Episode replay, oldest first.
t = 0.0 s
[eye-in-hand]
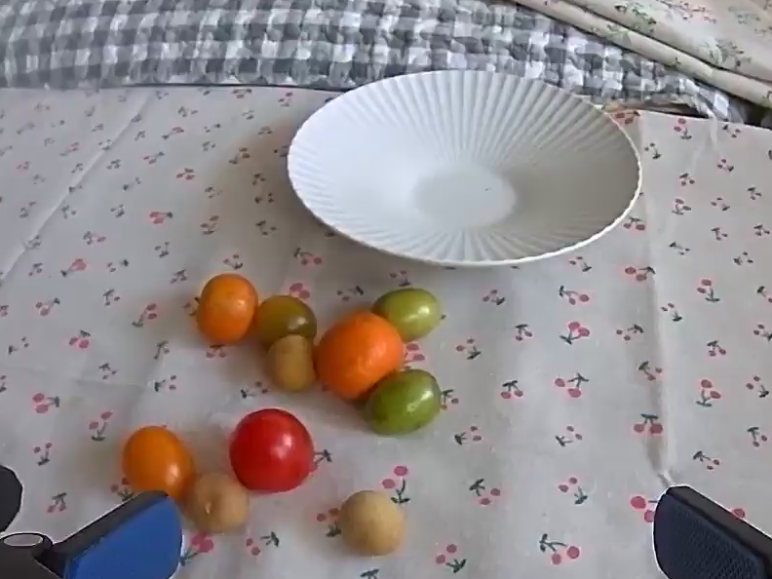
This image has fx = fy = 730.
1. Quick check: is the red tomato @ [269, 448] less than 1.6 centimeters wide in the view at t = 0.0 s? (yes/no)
No
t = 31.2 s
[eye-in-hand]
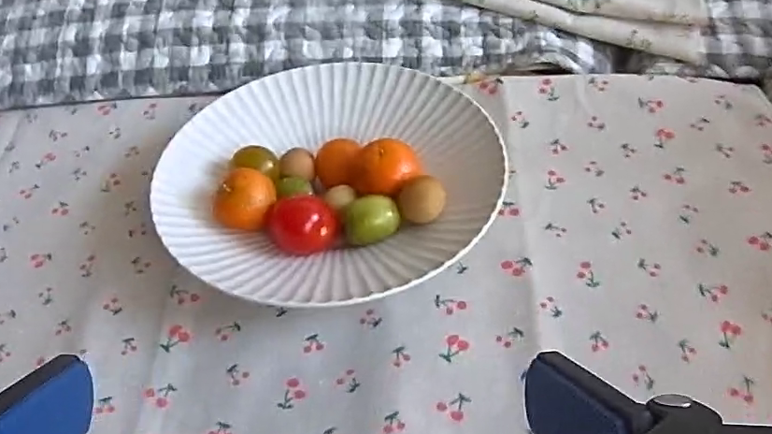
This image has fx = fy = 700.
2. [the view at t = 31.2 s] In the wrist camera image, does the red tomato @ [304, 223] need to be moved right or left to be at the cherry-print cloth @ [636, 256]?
Right
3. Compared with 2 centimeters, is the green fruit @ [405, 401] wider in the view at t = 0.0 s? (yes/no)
Yes
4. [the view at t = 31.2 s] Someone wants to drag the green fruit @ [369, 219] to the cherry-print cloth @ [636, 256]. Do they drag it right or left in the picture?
Right
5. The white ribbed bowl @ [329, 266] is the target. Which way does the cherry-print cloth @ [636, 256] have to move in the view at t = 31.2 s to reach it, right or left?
Left
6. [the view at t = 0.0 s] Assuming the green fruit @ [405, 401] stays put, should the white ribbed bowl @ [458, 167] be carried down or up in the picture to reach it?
Down
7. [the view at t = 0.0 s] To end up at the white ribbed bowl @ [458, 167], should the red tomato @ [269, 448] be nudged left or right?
Right
